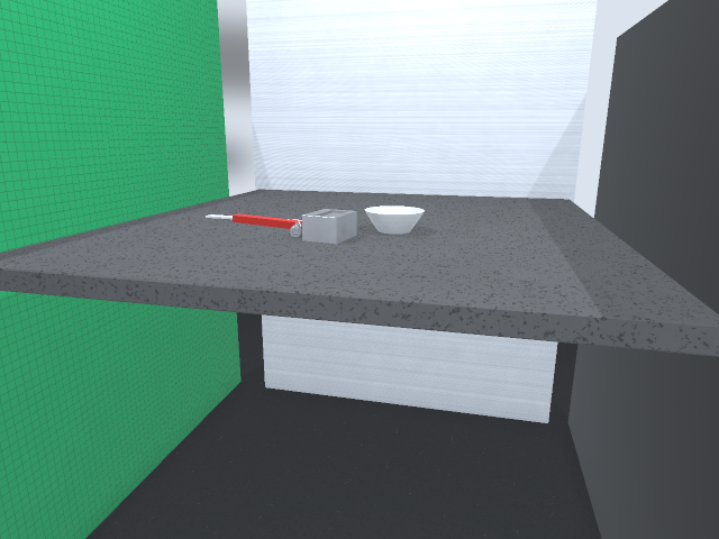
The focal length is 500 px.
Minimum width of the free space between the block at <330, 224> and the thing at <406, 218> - 2.4cm
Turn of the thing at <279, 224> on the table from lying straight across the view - 30°
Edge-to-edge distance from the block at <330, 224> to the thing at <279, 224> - 5.0cm
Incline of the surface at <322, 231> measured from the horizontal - 90°
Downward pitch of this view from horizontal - 15°
